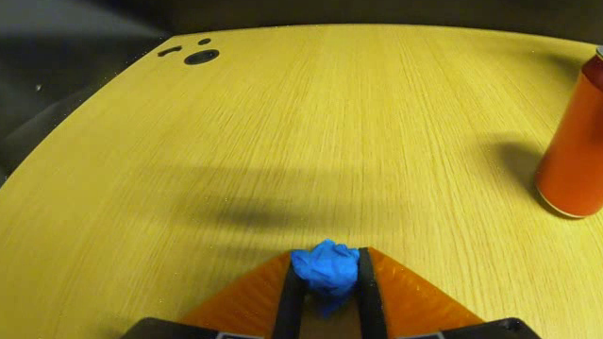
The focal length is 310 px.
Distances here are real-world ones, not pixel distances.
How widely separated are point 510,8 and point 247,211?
1.629 ft

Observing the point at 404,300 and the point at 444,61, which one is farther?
the point at 444,61

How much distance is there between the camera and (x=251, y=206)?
7.81 inches

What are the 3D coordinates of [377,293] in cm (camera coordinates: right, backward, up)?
(2.8, -10.7, -5.6)

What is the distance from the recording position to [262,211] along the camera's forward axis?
0.637 feet

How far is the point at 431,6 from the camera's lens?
362 millimetres

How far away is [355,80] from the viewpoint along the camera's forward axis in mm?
302

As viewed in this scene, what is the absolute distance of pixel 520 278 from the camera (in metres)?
0.13

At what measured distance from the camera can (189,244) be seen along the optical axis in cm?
17.9

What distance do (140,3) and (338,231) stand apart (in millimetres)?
519

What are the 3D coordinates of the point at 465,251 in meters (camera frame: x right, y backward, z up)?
(0.094, -0.153, -0.058)

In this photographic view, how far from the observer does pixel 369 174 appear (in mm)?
208

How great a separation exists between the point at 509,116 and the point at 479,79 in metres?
0.08

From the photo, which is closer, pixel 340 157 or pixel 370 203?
pixel 370 203

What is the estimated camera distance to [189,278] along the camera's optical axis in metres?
0.16

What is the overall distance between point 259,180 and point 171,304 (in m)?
0.11

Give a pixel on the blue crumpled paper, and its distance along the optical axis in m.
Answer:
(326, 267), 0.129 m

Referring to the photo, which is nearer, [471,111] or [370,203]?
[370,203]
